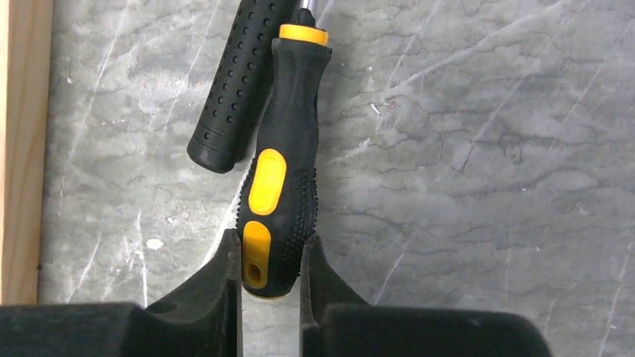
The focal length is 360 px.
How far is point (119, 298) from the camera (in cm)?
18.1
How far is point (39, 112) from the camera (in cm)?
15.9
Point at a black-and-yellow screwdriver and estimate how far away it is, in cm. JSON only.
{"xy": [276, 214], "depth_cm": 12.7}
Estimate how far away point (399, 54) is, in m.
0.14
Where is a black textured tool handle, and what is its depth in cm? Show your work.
Location: (232, 102)
Endpoints: (217, 72), (261, 88)
Size in pixels = √((261 − 217)² + (88 − 72)²) = 47 px
Real size ≈ 1.7 cm
Depth = focal length × real size / size in pixels = 360 × 1.7 / 47 = 13.0 cm
